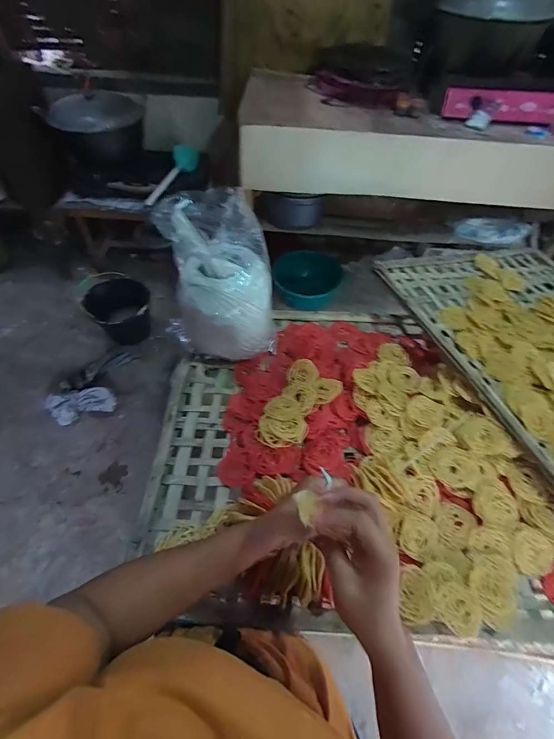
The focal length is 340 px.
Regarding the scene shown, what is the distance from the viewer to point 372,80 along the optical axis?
5.331 ft

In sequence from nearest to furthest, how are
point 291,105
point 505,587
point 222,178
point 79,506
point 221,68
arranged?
1. point 505,587
2. point 79,506
3. point 291,105
4. point 221,68
5. point 222,178

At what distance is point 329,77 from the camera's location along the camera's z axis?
1.566 metres

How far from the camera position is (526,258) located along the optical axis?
0.949 m

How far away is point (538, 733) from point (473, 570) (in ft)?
3.758

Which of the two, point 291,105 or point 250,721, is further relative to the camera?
point 291,105

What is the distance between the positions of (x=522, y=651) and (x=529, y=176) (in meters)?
2.082

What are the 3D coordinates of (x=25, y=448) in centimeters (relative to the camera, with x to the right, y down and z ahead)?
(-120.2, 37.9, 160.3)

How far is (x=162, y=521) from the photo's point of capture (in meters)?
0.515

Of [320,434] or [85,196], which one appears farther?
[85,196]

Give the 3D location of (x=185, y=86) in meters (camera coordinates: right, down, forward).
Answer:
(-0.485, -1.500, 1.780)

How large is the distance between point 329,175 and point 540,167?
3.463 feet

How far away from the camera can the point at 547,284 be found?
904 mm

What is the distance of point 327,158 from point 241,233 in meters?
1.352

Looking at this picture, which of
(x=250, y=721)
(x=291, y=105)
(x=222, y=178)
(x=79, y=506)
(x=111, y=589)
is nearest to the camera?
(x=250, y=721)

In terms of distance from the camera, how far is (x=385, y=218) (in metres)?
2.023

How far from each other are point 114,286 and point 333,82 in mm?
1513

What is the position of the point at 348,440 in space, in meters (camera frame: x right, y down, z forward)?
(0.130, 0.129, 0.612)

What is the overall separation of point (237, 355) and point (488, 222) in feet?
6.401

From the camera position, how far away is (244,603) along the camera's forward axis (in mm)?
467

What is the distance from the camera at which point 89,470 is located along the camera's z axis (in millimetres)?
1502

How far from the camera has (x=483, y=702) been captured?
1109 millimetres

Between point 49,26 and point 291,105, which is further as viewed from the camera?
point 49,26
